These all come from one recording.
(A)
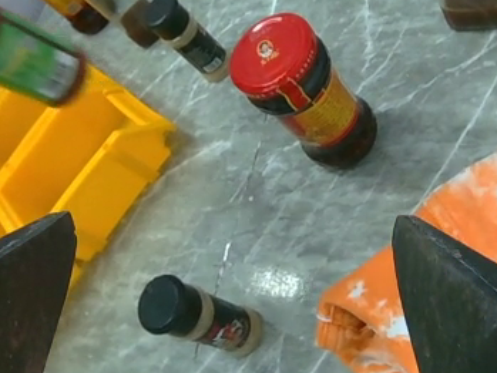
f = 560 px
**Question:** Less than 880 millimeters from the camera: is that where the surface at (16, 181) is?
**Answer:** yes

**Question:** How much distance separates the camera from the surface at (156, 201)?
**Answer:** 579 millimeters

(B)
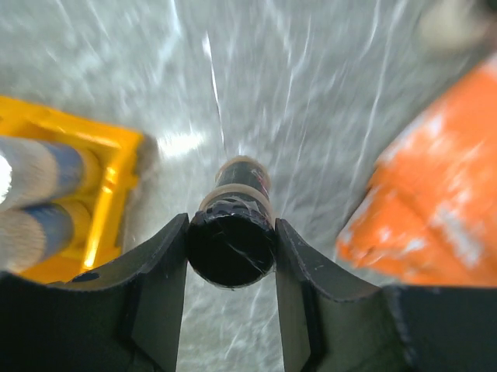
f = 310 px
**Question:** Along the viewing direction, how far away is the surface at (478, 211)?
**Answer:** 347 millimeters

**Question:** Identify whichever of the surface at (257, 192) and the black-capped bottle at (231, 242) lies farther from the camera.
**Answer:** the surface at (257, 192)

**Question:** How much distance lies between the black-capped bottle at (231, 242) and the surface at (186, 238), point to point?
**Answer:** 19 millimeters

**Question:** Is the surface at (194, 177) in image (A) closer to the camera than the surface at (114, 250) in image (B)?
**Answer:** no

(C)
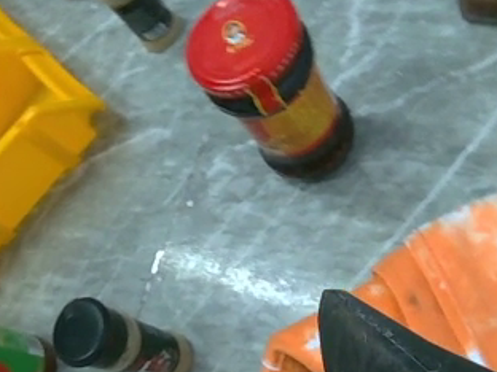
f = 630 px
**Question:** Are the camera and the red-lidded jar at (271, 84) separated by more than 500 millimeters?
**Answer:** no

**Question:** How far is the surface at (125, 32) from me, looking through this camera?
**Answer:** 582 millimeters

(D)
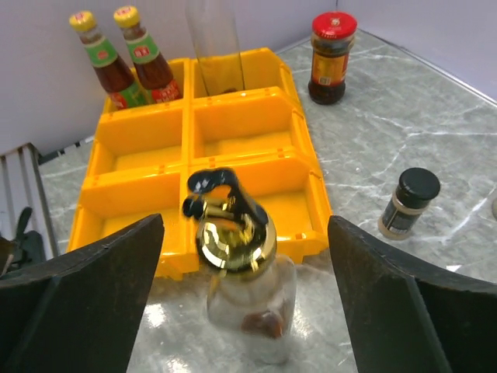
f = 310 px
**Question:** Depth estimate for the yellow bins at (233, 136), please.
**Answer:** 506 millimeters

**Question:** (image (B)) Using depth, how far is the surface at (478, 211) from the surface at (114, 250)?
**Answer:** 423 millimeters

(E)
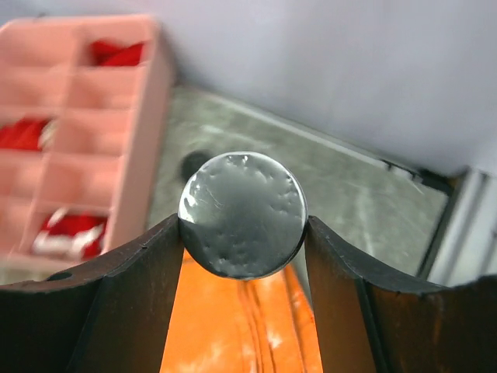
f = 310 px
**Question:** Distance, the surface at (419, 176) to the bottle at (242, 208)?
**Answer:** 317 millimeters

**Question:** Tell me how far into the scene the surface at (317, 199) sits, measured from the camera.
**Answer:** 367 millimeters

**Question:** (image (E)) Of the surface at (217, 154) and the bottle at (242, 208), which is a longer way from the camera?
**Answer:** the surface at (217, 154)

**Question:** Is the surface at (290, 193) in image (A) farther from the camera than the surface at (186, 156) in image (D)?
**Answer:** yes

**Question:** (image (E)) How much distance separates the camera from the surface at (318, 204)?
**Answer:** 365 millimeters

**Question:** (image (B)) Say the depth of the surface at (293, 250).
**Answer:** 101 millimeters

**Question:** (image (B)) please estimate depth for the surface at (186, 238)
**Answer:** 129 millimeters

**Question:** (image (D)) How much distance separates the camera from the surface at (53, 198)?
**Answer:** 485 millimeters

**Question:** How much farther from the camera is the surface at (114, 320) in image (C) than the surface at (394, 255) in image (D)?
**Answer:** 257 millimeters

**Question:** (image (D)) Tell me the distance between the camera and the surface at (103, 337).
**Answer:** 94 millimeters

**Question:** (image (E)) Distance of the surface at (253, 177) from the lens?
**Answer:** 135 millimeters

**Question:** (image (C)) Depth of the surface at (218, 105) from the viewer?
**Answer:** 358 millimeters

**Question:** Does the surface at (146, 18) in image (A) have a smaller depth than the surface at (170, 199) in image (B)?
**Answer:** no

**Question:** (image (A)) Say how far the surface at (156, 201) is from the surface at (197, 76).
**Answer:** 150 millimeters

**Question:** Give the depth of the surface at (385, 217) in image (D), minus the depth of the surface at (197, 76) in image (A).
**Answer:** -241 millimeters

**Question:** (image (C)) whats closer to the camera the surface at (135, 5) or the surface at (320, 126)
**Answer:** the surface at (320, 126)

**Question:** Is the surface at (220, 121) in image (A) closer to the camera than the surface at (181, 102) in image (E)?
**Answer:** no

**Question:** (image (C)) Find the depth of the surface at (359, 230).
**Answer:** 421 millimeters

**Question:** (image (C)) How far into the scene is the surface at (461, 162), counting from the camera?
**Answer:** 413 millimeters

